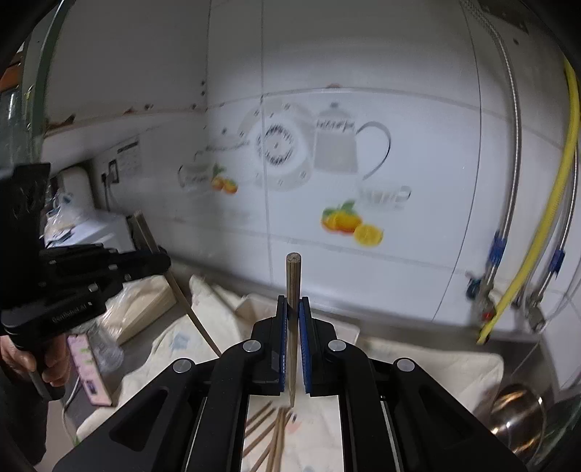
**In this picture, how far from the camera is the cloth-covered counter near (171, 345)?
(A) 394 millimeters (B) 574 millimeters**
(A)

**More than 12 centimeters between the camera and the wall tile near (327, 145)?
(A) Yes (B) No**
(A)

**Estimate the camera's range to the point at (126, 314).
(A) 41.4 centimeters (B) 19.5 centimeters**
(A)

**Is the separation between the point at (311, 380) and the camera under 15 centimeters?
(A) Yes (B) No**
(A)

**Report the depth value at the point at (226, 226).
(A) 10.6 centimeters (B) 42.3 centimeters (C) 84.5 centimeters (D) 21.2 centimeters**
(B)

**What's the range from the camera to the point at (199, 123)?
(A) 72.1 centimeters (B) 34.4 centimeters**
(B)

